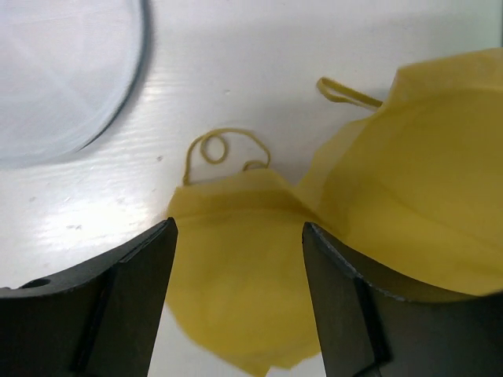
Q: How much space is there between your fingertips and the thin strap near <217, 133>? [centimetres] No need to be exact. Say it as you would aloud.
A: Nine centimetres.
